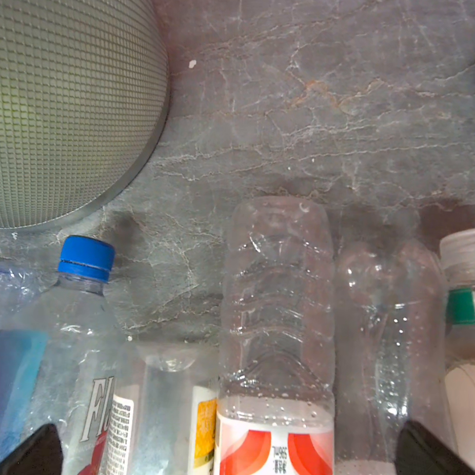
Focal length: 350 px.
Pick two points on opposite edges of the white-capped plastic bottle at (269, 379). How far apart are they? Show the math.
True size: about 5.7 cm
Endpoints: (220, 379), (332, 380)
Size in the image = sqrt((332 - 220)^2 + (380 - 379)^2) = 112 px
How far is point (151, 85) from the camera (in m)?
0.23
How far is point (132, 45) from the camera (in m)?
0.20
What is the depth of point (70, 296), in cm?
20.5
